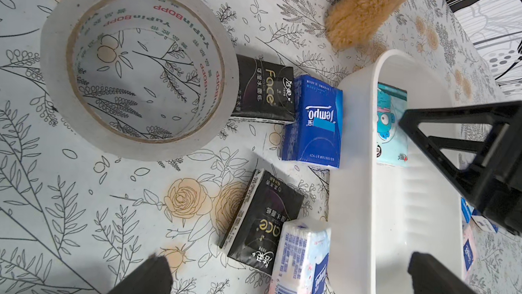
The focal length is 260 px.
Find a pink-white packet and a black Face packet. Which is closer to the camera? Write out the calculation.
Pink-white packet: at (300, 281), depth ≈ 18.2 cm
Black Face packet: at (261, 94), depth ≈ 20.7 cm
Comparison: 18.2 < 20.7
Answer: pink-white packet
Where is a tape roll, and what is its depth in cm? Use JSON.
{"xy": [138, 65], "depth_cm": 18.2}
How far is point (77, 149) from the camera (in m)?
0.16
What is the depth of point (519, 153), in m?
0.18
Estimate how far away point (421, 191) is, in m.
0.33
